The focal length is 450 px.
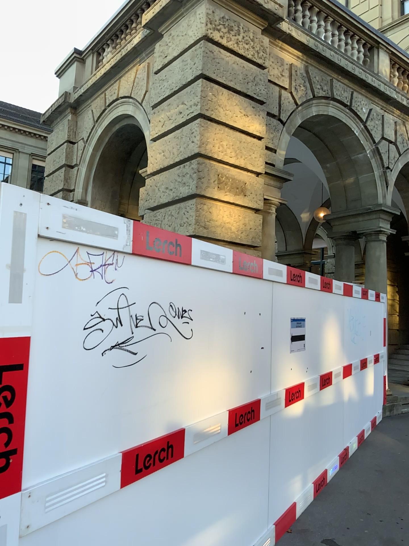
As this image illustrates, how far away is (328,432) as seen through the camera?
4805 mm

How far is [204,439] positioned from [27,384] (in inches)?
52.5

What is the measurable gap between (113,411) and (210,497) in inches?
44.0

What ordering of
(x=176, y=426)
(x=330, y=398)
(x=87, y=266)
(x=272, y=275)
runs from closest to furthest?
(x=87, y=266)
(x=176, y=426)
(x=272, y=275)
(x=330, y=398)

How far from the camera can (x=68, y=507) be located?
5.46ft

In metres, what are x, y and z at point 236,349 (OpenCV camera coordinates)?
(0.21, 0.54, 2.95)

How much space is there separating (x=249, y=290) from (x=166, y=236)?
1019 mm

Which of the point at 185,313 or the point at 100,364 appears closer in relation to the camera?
the point at 100,364

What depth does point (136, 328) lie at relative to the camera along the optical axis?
205 centimetres

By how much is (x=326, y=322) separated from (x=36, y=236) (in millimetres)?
3580

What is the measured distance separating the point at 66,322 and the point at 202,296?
1.03 m

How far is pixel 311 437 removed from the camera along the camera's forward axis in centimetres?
434

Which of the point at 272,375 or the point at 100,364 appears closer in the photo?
the point at 100,364

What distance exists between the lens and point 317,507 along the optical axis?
4.03m

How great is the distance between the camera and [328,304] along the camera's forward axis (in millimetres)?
4613

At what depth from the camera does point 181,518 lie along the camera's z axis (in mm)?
2355

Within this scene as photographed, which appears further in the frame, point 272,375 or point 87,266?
point 272,375

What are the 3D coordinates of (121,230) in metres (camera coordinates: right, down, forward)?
(-0.35, -0.16, 1.93)

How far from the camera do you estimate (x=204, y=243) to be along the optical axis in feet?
8.56

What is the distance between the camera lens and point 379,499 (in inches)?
167

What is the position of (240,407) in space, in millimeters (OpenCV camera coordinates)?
(242, 917, 2967)

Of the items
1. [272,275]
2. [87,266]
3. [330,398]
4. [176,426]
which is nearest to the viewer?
[87,266]

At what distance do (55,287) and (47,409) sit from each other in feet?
1.41
